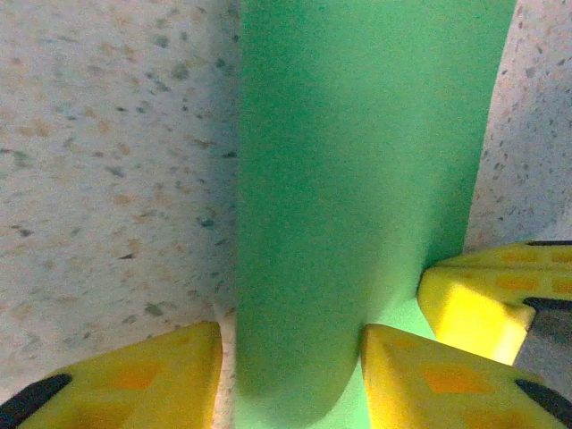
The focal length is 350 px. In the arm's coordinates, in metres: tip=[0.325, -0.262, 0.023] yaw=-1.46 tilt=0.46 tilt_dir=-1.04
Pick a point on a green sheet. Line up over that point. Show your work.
Green sheet: at (366, 94)
Spot straight below the gripper: (278, 324)
Gap right in the image ≈ 0.026 m
Gap up in the image ≈ 0.063 m
Image right, in the arm's axes = (cos(yaw), sin(yaw)) = (cos(-1.46), sin(-1.46)) = (0.111, -0.994)
Image up, in the arm's axes = (-sin(yaw), cos(yaw)) = (0.994, 0.111)
Move = gap right * image right + gap up * image up = 0.026 * (0.111, -0.994) + 0.063 * (0.994, 0.111) = (0.066, -0.019) m
Goal = tip + move = (0.325, -0.262) + (0.066, -0.019) = (0.391, -0.281) m
Distance to move = sqrt(0.066^2 + (-0.019)^2) = 0.069 m
Lined up to begin with (within 0.02 m)? 0.069 >= 0.02, so no
